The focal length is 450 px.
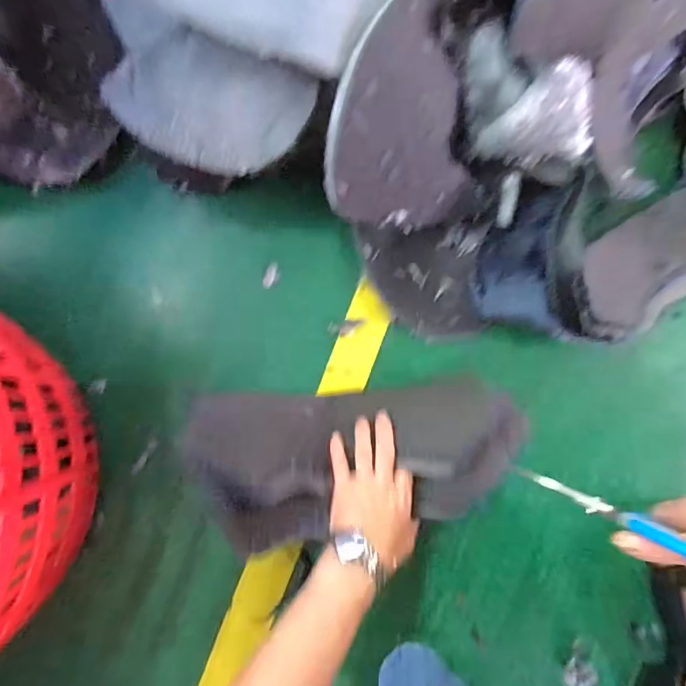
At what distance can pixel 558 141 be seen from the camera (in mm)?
421

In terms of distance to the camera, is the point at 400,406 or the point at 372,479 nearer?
the point at 372,479

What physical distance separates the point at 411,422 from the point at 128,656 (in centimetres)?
39.7

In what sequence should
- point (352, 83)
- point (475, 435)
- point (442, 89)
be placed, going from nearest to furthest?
point (352, 83)
point (442, 89)
point (475, 435)

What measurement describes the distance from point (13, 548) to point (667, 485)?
0.615 meters

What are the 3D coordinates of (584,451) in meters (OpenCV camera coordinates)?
(0.259, 0.116, 0.495)

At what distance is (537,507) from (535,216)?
301 millimetres

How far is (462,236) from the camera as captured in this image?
19.63 inches

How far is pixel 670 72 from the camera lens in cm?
49.9

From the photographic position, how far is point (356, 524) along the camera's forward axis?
416 millimetres

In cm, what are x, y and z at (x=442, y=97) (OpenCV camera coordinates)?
(9.2, -22.8, 40.9)

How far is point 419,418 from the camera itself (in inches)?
19.11

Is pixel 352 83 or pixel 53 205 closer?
pixel 352 83

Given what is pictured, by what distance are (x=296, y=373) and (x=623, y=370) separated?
0.364 meters

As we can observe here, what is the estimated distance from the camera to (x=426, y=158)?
0.441 metres

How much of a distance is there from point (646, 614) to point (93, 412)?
2.046 ft

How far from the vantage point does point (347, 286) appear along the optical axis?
1.720 ft

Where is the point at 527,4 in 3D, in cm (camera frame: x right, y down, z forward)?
(14.2, -26.1, 34.0)

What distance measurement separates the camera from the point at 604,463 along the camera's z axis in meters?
0.496

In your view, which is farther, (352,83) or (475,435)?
(475,435)

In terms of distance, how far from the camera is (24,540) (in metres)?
0.351

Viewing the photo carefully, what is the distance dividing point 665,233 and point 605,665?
0.453m

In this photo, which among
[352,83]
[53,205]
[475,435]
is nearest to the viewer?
[352,83]
